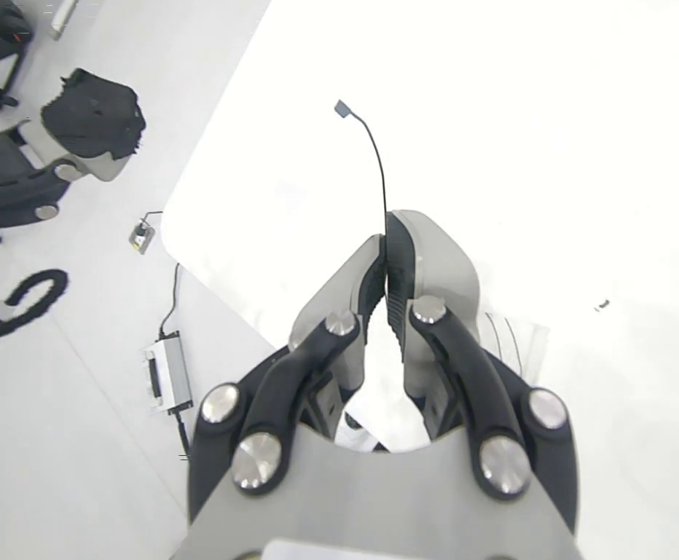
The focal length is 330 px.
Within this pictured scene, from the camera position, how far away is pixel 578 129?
233 millimetres

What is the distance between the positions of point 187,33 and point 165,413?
5.250 feet

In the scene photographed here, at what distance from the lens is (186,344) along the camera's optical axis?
1400 millimetres

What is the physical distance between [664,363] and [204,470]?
11.95 inches

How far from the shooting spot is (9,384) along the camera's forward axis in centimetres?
192.8

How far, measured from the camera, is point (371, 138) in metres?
0.32

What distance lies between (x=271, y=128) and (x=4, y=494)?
2389 millimetres

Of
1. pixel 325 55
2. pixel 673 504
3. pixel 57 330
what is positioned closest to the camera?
pixel 673 504

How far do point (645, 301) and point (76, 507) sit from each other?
211.6cm

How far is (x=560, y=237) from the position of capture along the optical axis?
24.6cm

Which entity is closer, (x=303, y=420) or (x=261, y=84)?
(x=303, y=420)

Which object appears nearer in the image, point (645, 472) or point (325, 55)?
point (645, 472)

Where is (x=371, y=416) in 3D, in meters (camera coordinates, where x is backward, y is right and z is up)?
(-0.329, 0.033, -0.125)

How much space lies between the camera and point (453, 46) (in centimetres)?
27.8

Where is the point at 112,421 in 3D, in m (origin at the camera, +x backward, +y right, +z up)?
(-1.576, -0.903, -0.549)

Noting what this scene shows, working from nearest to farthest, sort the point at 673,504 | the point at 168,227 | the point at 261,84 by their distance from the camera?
the point at 673,504
the point at 261,84
the point at 168,227

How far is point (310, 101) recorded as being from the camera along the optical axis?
35.6 centimetres

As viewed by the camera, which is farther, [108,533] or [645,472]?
[108,533]

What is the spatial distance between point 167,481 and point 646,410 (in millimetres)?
1585

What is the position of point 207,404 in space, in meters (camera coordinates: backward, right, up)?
(-0.081, -0.028, -0.026)

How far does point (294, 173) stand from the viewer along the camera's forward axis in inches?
14.44

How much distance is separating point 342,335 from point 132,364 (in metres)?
1.70

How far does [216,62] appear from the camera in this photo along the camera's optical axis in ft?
4.38
